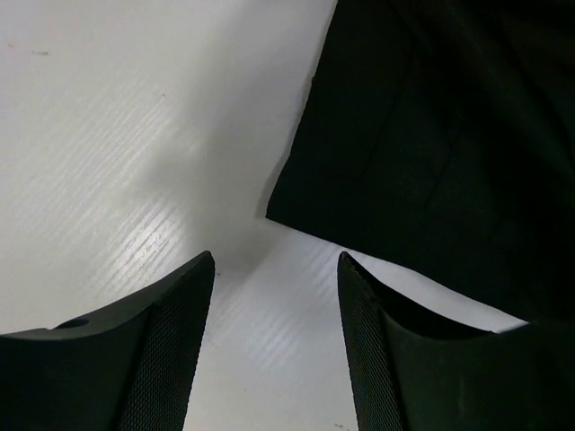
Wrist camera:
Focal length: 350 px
How far into the scene is the surface at (x=187, y=305), counting from the camera?
A) 11.1 cm
B) 23.5 cm
A

Can you tell how far the clothing at (x=431, y=134) is from the camera?
A) 69.6 cm
B) 35.7 cm
C) 18.3 cm
C

From the camera, how far is the surface at (x=129, y=19)?
A) 9.7 cm
B) 15.3 cm
C) 24.1 cm
B

Need depth of the surface at (x=94, y=83) from the camera.
A) 15.7 cm
B) 9.4 cm
C) 5.6 cm
D) 3.4 cm
A

